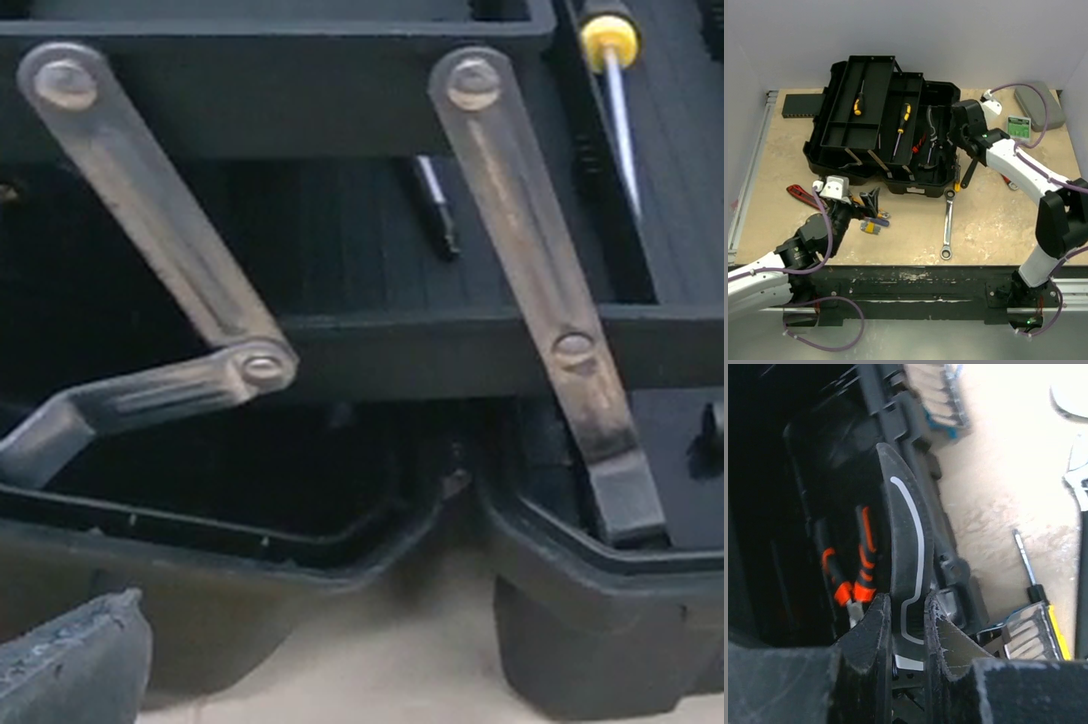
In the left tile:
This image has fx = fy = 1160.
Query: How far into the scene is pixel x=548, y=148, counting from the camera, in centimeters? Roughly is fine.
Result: 31cm
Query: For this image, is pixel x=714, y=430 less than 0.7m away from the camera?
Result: Yes
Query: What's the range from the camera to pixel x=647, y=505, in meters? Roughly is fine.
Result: 0.27m
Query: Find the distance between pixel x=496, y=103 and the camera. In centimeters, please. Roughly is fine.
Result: 19cm
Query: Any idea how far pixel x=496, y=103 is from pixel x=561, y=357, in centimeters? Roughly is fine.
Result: 7cm
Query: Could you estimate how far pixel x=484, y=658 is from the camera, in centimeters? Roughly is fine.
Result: 36cm
